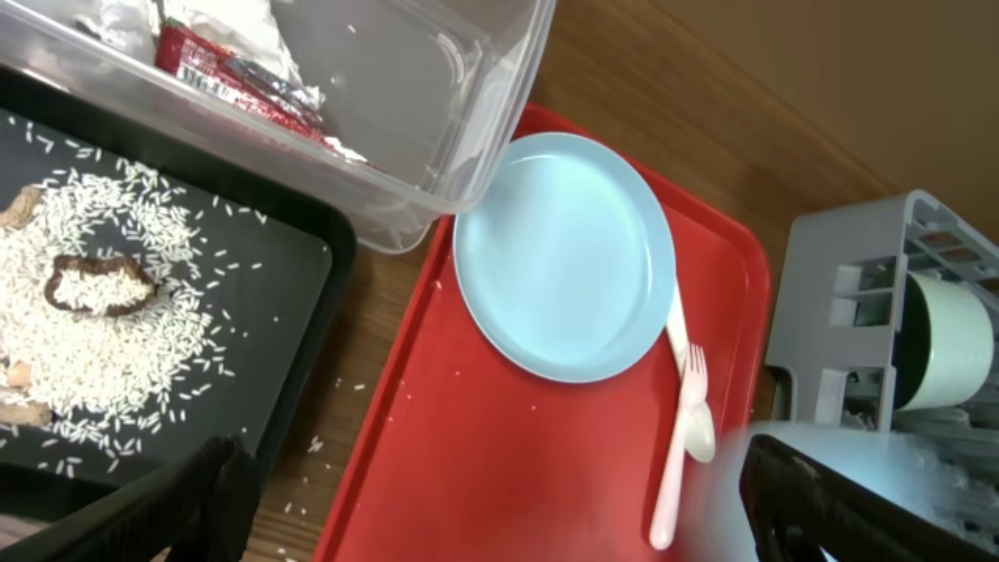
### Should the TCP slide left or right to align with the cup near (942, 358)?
right

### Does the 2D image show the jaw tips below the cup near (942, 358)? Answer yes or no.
yes

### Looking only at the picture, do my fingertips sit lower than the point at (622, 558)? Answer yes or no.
no

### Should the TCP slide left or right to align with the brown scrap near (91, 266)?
left

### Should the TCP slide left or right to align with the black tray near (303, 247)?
left

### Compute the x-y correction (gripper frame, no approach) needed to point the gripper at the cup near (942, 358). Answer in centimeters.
right 31.6 centimeters; down 13.4 centimeters

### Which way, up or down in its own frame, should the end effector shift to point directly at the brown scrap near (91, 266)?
down

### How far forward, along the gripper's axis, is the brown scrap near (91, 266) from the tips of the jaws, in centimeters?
15.6 centimeters

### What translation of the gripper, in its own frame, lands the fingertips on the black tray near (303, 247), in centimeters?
left 12.3 centimeters; down 4.7 centimeters; forward 22.2 centimeters

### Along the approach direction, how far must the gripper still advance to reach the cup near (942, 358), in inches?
9.0 inches

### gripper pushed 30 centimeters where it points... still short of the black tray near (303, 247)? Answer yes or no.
no

